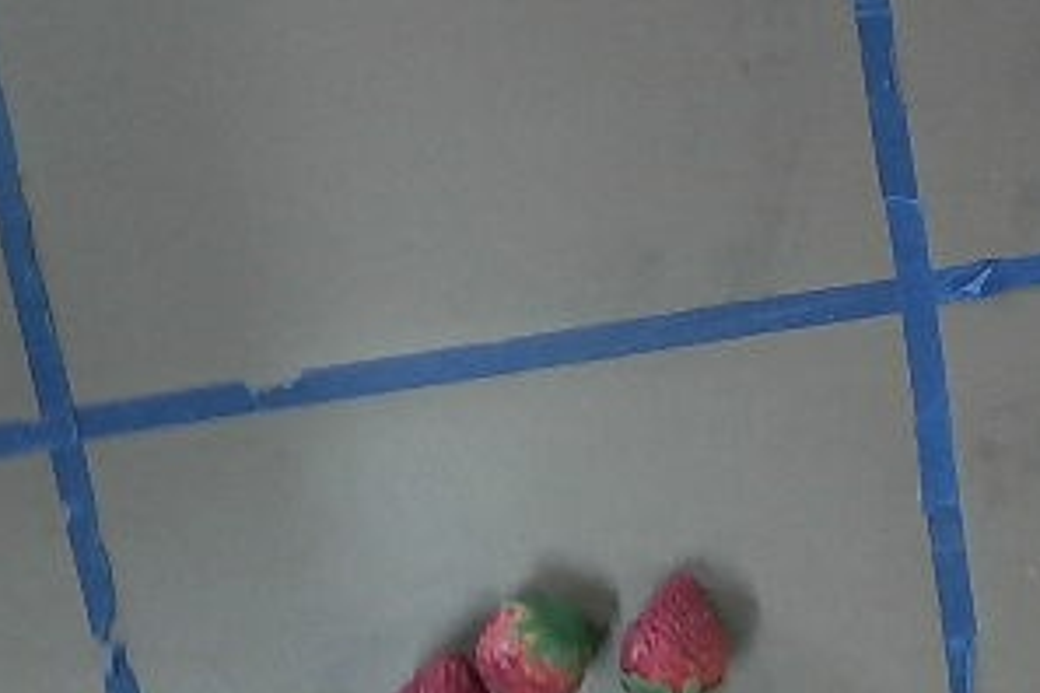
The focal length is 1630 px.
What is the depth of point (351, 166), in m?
0.446
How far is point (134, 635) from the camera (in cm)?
46.9
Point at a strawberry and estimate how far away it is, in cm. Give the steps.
Location: (674, 652)
Endpoints: (637, 616), (724, 682)
Size in pixels = sqrt((724 - 637)**2 + (682 - 616)**2) = 109 px
Physical size ~ 3.0 cm
Distance = focal length * physical size / size in pixels = 1630 * 3.0 / 109 = 44.9 cm
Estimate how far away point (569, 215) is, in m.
0.449
